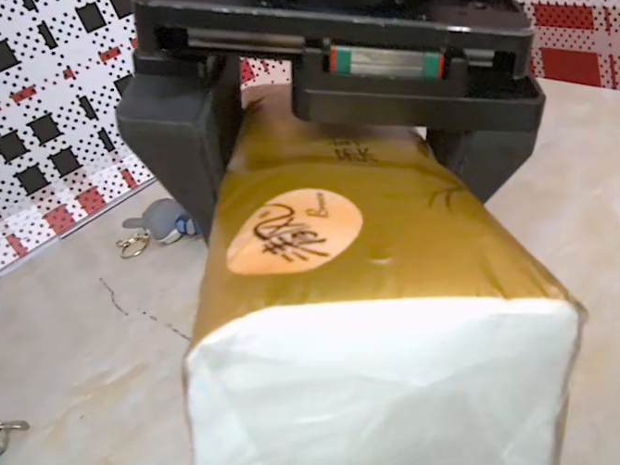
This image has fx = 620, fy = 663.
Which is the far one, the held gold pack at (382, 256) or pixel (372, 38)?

Pixel (372, 38) lies farther out.

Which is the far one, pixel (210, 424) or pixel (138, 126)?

Pixel (138, 126) lies farther out.

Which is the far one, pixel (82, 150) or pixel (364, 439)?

Pixel (82, 150) lies farther out.

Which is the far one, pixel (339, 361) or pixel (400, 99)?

Pixel (400, 99) lies farther out.

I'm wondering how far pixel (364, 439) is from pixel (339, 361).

Close to 1.8 centimeters.

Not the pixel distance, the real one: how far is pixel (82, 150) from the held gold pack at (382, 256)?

It comes to 57.4 centimeters.

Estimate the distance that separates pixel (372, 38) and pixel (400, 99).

Around 1.7 centimeters.

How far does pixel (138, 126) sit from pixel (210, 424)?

I get 8.1 centimeters.

